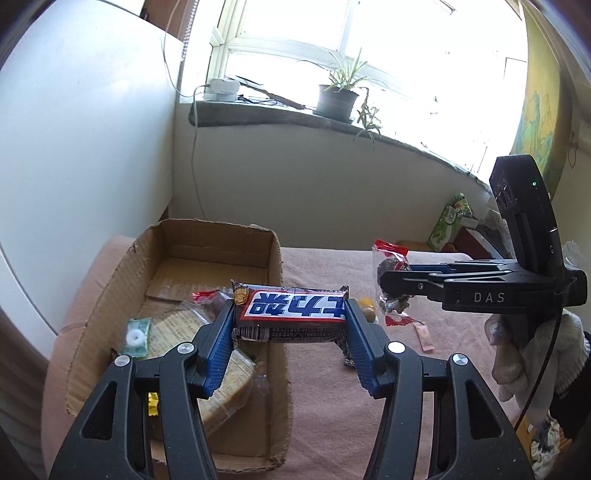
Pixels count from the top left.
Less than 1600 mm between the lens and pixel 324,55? Yep.
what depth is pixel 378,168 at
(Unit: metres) Approximately 0.752 m.
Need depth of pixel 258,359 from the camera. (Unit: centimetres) Approximately 20.6 cm.
